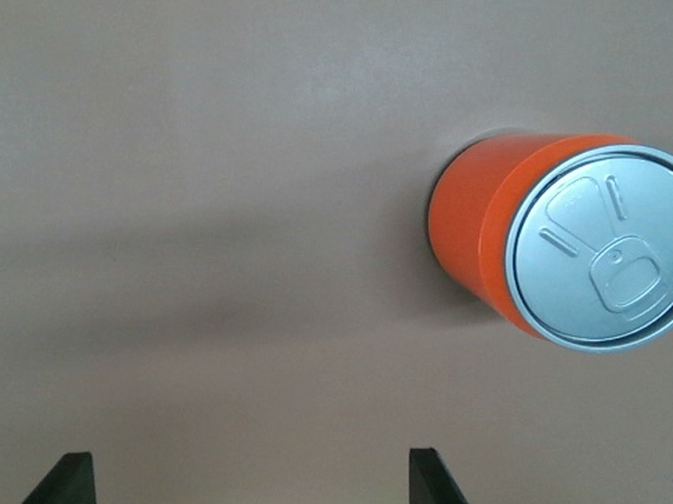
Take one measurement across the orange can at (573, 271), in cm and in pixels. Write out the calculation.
True size ≈ 16.7 cm
Opposite edges: (573, 136), (573, 347)
Size in pixels = 347 - 136 = 211 px
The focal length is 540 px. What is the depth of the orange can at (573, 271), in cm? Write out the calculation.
Distance = focal length * true size / size in pixels = 540 * 16.7 / 211 = 42.7 cm
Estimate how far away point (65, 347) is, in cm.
64.2
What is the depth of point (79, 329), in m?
0.637
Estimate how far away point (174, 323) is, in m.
0.635
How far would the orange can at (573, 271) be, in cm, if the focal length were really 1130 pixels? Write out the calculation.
Distance = focal length * true size / size in pixels = 1130 * 16.7 / 211 = 89.4 cm
